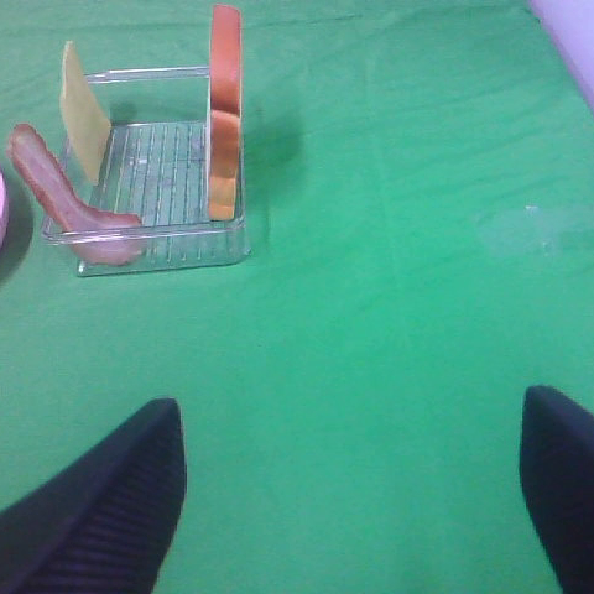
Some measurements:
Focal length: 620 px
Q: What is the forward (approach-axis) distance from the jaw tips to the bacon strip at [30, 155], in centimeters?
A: Still 30.5 centimeters.
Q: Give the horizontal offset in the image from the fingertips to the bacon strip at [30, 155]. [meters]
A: 0.196 meters left, roughly.
